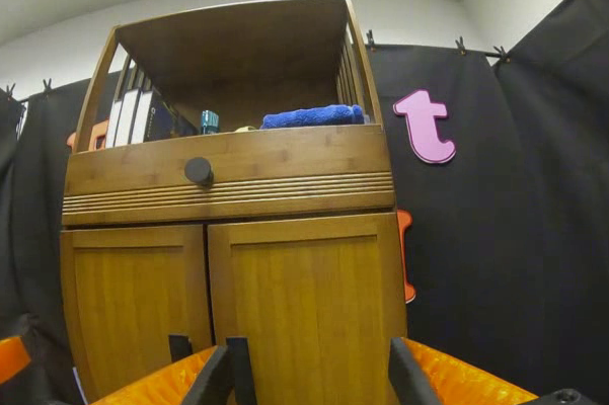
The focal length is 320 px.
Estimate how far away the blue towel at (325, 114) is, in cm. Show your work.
Physical span ≈ 18.1 cm
Edge pixels: (263, 118), (363, 113)
Span in the image = √((363 − 263)² + (118 − 113)²) = 100 px
Distance = focal length × physical span ÷ span in the image = 320 × 18.1 ÷ 100 = 57.9 cm
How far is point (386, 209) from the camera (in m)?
0.48
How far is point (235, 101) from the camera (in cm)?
95.8
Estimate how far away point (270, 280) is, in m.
0.45
